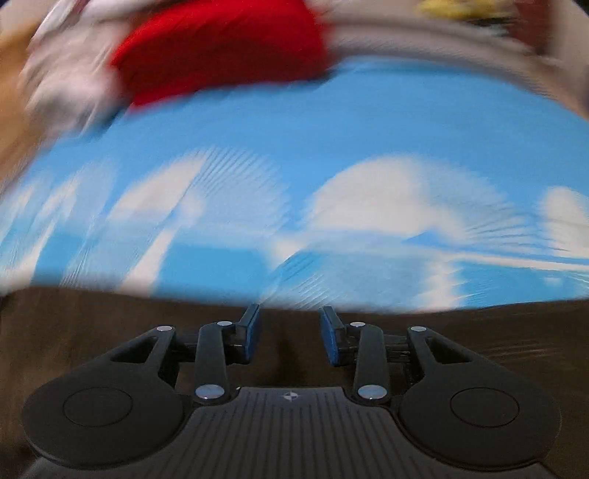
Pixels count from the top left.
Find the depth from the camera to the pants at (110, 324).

Approximately 25.0 cm.

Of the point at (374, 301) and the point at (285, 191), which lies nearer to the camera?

The point at (374, 301).

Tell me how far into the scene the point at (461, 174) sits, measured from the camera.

Approximately 32.5 cm.

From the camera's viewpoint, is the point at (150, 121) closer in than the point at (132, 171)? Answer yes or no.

No.

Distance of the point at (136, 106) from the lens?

Approximately 63.8 cm.

